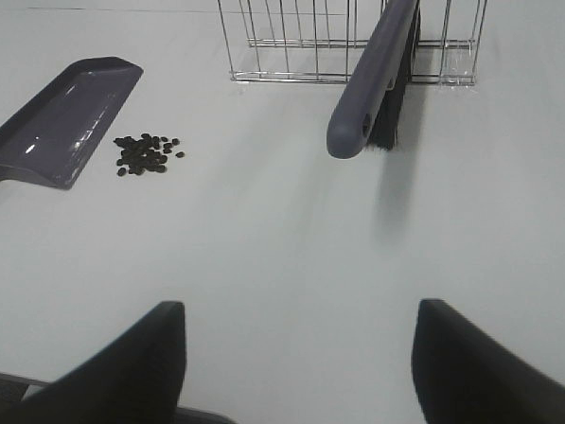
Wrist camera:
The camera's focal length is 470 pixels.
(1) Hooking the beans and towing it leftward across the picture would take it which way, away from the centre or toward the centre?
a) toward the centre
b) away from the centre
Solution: b)
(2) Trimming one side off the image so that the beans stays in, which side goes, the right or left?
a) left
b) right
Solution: b)
